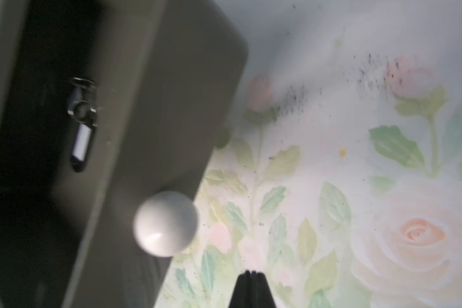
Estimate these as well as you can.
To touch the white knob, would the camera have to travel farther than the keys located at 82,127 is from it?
no
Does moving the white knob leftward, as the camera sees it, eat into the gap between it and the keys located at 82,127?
yes
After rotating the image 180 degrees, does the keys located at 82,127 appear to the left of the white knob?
no
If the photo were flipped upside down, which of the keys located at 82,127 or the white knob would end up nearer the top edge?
the white knob
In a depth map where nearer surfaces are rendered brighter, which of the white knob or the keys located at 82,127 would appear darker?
the keys
